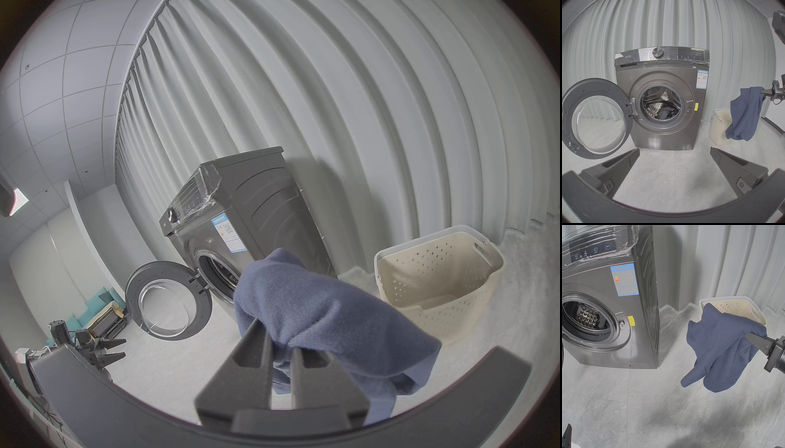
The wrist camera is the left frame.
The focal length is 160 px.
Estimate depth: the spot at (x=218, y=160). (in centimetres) Roughly 36.5 centimetres from the viewpoint.
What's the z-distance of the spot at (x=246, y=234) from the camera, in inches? Approximately 15.3 inches.
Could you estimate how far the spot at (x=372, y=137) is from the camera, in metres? Close to 0.553 metres.
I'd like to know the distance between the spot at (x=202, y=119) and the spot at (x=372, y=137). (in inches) About 38.9 inches apart.
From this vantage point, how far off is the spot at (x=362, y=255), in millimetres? Somewhere near 826 millimetres.
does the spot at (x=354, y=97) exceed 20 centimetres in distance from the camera Yes.
